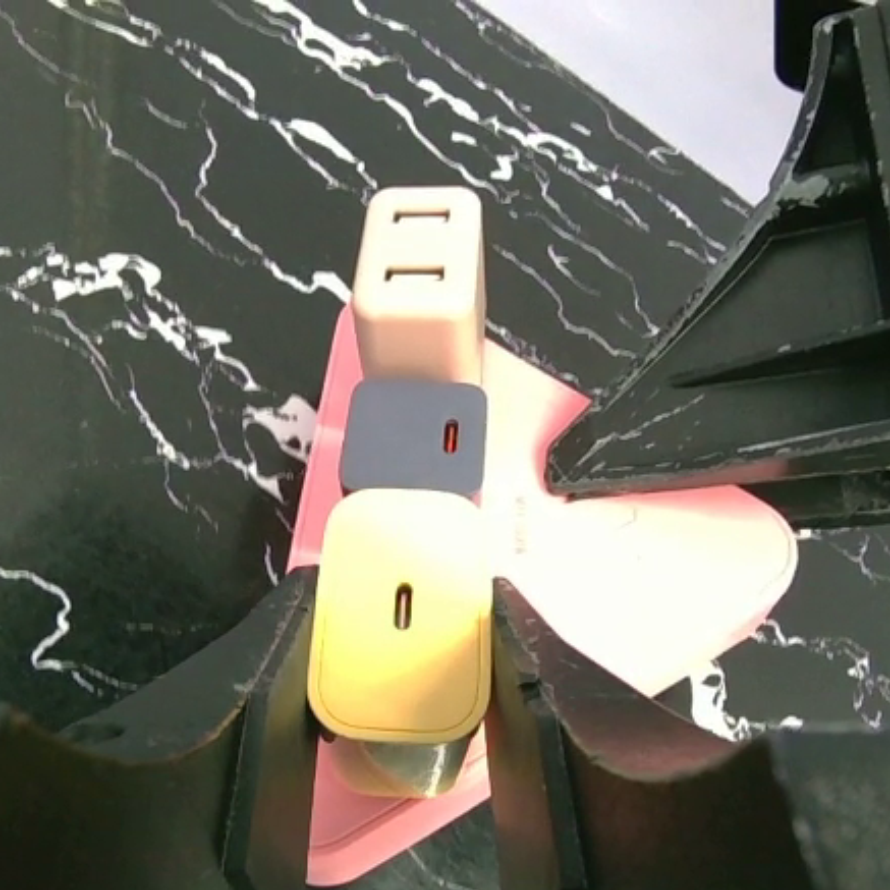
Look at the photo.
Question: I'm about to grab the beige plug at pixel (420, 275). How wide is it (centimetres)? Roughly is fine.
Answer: Approx. 3 centimetres.

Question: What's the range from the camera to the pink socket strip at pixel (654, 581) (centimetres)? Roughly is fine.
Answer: Approx. 18 centimetres.

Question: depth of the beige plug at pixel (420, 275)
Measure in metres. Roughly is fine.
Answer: Approx. 0.16 metres.

